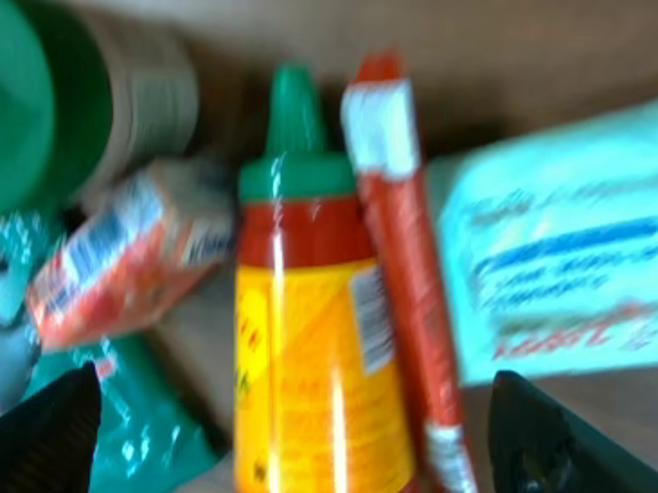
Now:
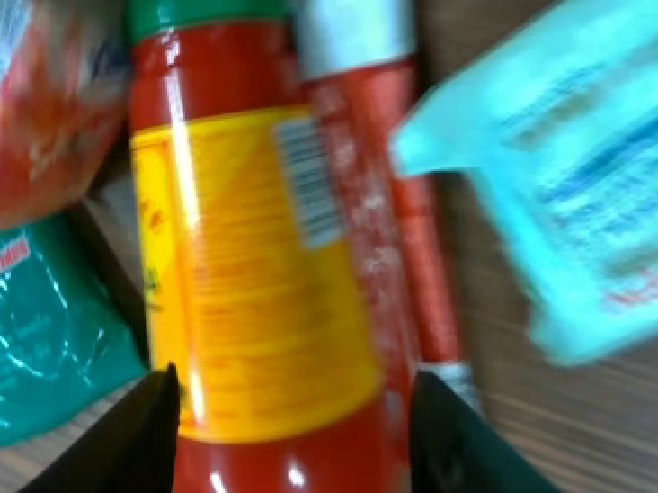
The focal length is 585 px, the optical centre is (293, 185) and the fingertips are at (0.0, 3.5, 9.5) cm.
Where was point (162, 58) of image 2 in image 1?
[269, 221]
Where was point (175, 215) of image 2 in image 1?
[270, 339]
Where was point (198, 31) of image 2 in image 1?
[299, 203]
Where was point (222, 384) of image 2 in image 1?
[293, 473]
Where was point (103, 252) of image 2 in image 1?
[173, 362]
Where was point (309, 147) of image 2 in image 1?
[373, 290]
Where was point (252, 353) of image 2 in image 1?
[319, 451]
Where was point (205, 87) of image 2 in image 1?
[302, 245]
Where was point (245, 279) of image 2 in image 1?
[319, 393]
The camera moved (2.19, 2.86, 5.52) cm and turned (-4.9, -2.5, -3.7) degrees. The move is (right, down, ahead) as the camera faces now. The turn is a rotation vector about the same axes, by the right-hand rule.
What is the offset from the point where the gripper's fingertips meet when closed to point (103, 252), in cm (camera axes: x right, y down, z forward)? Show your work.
Match in image 1: (173, 362)
Lens distortion: small
Without the rotation = (173, 362) rotated by (4.9, 2.5, 3.7) degrees = (192, 300)
Shift in x = 192 - 103 = 89 px
Pixels from centre = 192 - 293 = -101 px
Depth = (focal length * move right - pixels from centre * move ahead) / shift = (585 * 2.19 - (-101) * 5.52) / 89 = (1281.15 - (-557.52)) / 89 = 1838.67 / 89 = 20.7 cm
Right of the camera = (x - centre x) * depth / focal length = (103 - 293) * 20.7 / 585 = -6.7 cm
Down from the camera = (y - centre y) * depth / focal length = (252 - 185) * 20.7 / 585 = 2.4 cm
From the fingertips = (right, down, depth) - fingertips = (-6.7, 2.4, 20.7) - (0.0, 3.5, 9.5) = (-6.7, -1.1, 11.2) cm
Is that point where the fingertips would close? no
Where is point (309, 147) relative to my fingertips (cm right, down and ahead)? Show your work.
Match in image 1: (373, 290)
Lens distortion: small
Without the rotation = (373, 290) rotated by (4.9, 2.5, 3.7) degrees = (393, 245)
Shift in y = 245 - 147 = 98 px
Pixels from centre = 245 - 185 = 60 px
Depth = (focal length * move down - pixels from centre * move ahead) / shift = (585 * 2.86 - 60 * 5.52) / 98 = (1673.1 - 331.2) / 98 = 1341.9 / 98 = 13.7 cm
Right of the camera = (x - centre x) * depth / focal length = (309 - 293) * 13.7 / 585 = 0.4 cm
Down from the camera = (y - centre y) * depth / focal length = (147 - 185) * 13.7 / 585 = -0.9 cm
From the fingertips = (right, down, depth) - fingertips = (0.4, -0.9, 13.7) - (0.0, 3.5, 9.5) = (0.4, -4.4, 4.2) cm
Is that point where the fingertips would close? no
